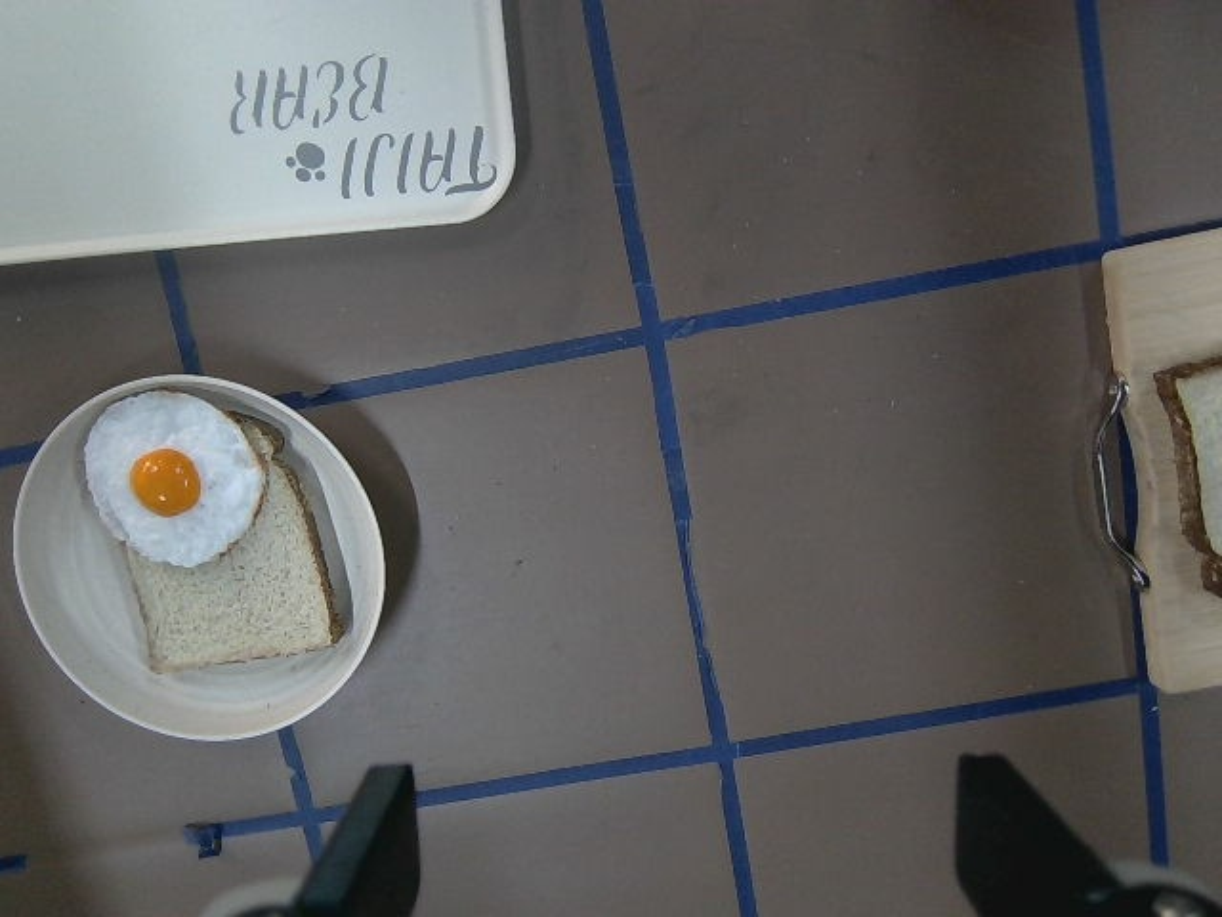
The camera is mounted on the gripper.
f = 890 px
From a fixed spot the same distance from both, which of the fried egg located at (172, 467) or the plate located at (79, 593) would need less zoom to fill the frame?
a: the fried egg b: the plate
b

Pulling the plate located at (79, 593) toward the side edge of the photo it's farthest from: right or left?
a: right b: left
a

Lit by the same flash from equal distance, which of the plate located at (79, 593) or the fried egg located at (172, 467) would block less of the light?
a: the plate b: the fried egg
b

